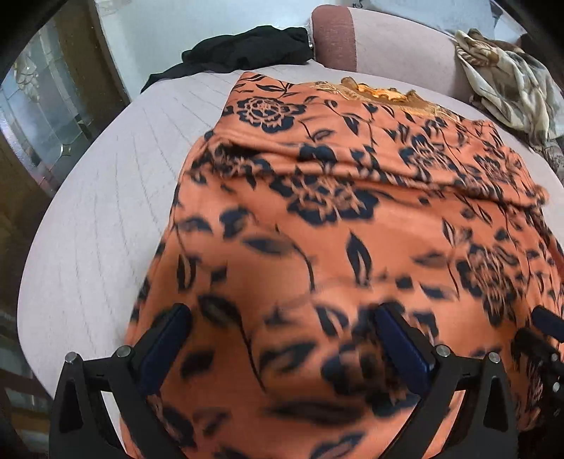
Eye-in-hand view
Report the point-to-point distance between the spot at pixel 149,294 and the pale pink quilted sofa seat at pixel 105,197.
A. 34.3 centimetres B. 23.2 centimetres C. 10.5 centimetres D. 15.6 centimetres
D. 15.6 centimetres
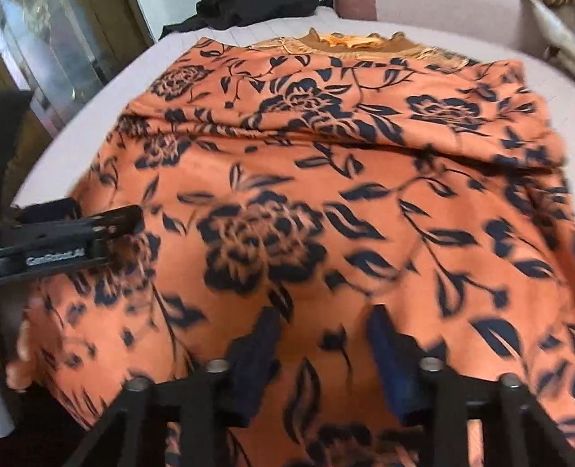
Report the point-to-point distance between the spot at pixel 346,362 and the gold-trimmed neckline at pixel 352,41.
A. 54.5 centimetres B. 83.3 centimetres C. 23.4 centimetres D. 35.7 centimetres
D. 35.7 centimetres
